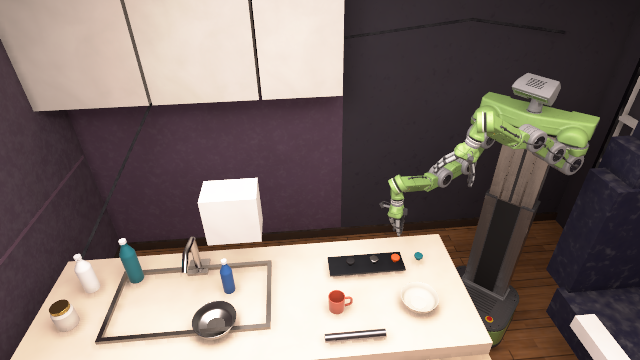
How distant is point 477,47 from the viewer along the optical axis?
2.728m

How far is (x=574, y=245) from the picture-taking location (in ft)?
6.818

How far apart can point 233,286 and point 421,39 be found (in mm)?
1968

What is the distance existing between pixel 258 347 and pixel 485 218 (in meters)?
1.567

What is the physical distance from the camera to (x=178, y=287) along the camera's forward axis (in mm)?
1942

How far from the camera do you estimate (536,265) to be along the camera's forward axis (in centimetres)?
322.5

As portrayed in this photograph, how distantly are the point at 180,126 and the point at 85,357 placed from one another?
64.90 inches

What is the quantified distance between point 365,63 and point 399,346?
182.8 centimetres

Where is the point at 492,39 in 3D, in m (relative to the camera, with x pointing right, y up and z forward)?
(1.173, 0.955, 2.706)

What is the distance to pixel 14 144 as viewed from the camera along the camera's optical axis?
218.1 cm

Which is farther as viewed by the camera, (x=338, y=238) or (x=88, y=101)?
(x=338, y=238)

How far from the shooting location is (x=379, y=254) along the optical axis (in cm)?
206.9

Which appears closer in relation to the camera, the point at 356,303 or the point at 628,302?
the point at 356,303

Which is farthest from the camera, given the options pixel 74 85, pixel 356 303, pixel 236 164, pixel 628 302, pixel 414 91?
pixel 236 164

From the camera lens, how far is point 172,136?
2.894m

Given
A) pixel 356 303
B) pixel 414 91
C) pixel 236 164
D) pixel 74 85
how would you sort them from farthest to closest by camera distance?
pixel 236 164
pixel 414 91
pixel 74 85
pixel 356 303

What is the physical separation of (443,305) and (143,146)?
2.308 metres

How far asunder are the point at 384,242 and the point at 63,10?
2094mm

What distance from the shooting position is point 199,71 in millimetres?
2319

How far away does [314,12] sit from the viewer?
2.195 m

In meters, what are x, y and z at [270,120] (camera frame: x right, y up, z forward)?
(-0.360, 0.433, 2.893)

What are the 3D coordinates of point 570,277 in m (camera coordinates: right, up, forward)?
(1.338, -0.521, 2.125)

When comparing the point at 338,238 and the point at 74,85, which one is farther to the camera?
the point at 338,238
